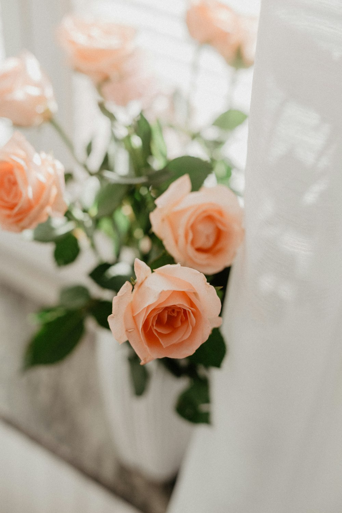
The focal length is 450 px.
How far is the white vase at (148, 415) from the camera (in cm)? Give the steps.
Edges: (98, 328), (170, 478)
Real span: about 28.5 cm
Span in the image = sqrt((170 - 98)^2 + (478 - 328)^2) = 166 px
Distance = focal length * real span / span in the image = 450 * 28.5 / 166 = 77.3 cm
